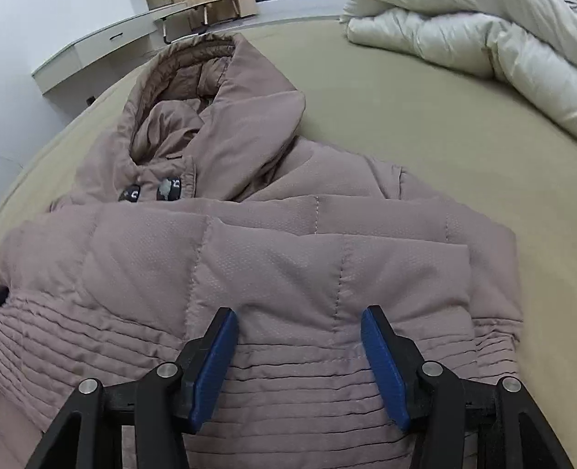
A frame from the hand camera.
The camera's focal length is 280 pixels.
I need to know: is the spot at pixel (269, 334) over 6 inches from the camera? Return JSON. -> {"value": false}
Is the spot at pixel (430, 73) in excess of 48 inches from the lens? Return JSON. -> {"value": false}
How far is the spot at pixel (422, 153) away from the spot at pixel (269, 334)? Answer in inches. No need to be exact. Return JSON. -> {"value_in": 11}
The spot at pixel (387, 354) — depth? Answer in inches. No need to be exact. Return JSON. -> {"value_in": 3}
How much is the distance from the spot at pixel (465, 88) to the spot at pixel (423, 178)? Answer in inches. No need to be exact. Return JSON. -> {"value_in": 14}
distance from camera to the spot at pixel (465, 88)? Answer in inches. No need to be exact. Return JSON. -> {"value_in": 17}
